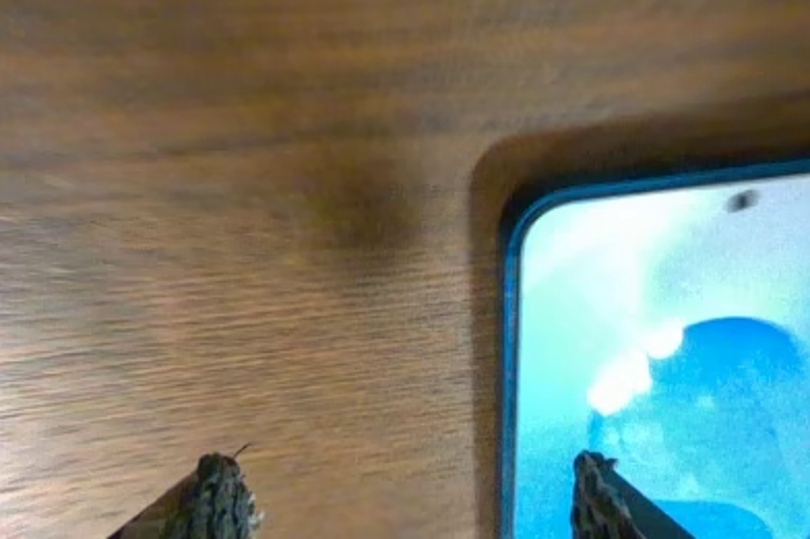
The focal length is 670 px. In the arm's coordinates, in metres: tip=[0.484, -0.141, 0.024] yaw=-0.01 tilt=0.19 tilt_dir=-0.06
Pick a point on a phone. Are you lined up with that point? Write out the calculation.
Phone: pixel (713, 290)
Where the gripper would land: (389, 386)
Gap right in the image: about 0.052 m
Gap up in the image: about 0.020 m
Image right, in the arm's axes = (cos(yaw), sin(yaw)) = (cos(-0.01), sin(-0.01)) = (1.000, -0.010)
Image up, in the arm's axes = (-sin(yaw), cos(yaw)) = (0.010, 1.000)
Move = gap right * image right + gap up * image up = 0.052 * (1.000, -0.010) + 0.020 * (0.010, 1.000) = (0.052, 0.019) m
Target = tip + move = (0.484, -0.141) + (0.052, 0.019) = (0.536, -0.122) m
Length of the move = sqrt(0.052^2 + 0.019^2) = 0.055 m
Lined up (within 0.02 m)? 0.055 >= 0.02, so no
